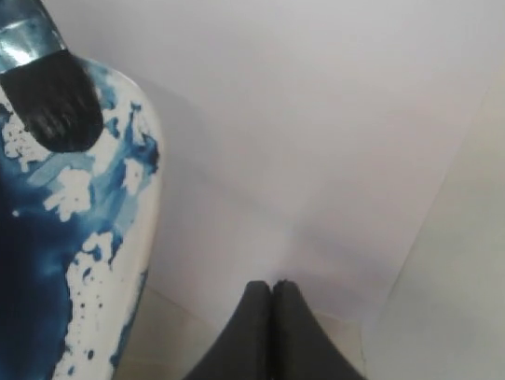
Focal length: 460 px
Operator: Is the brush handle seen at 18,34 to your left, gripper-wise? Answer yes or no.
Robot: yes
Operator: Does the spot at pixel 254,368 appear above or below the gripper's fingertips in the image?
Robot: below
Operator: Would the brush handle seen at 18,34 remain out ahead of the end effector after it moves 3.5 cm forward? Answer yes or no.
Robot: no
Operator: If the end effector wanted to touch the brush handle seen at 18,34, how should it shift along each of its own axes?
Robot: left 6.0 cm, up 6.9 cm, forward 1.4 cm
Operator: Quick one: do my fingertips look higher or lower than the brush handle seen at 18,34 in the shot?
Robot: lower
